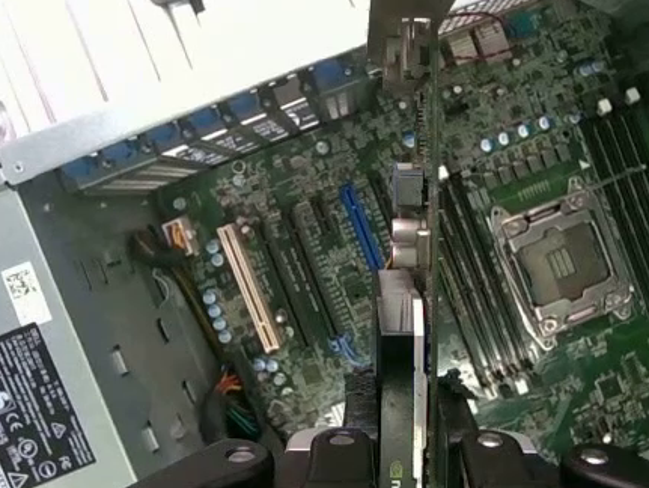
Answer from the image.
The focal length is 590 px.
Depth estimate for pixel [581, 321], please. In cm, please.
approx. 38.7 centimetres

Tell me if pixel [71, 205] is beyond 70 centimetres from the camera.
no

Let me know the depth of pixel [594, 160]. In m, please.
approx. 0.379 metres

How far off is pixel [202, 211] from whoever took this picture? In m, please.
approx. 0.398 metres

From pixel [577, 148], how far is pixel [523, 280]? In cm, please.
approx. 9.6 centimetres

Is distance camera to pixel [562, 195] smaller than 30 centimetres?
no

